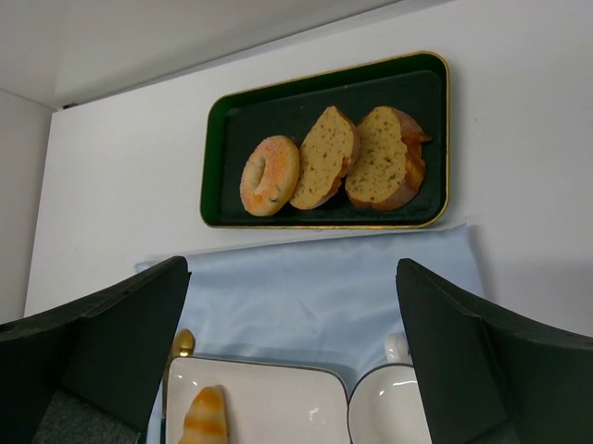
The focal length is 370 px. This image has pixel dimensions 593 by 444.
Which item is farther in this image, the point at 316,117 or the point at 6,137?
the point at 6,137

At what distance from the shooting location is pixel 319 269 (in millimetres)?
403

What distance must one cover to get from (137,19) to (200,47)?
0.294ft

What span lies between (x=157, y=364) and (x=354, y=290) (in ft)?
0.909

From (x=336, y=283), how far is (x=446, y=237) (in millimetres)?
123

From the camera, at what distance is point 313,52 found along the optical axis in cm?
46.1

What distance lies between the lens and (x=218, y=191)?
498mm

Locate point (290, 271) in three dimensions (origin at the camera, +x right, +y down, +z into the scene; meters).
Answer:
(-0.016, 0.060, 0.421)

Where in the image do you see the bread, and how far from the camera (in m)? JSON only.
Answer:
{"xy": [204, 421], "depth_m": 0.411}

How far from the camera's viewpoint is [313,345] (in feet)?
1.307

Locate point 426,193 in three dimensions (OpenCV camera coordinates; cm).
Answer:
(12.2, -2.6, 36.3)

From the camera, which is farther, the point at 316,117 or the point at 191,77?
the point at 191,77

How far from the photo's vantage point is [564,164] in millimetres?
313

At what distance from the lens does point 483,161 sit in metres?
0.346

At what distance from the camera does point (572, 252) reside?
0.302 m

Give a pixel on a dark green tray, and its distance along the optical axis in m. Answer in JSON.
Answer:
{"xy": [213, 157], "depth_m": 0.498}

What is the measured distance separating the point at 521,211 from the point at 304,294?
232mm

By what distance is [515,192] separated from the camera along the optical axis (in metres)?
0.328
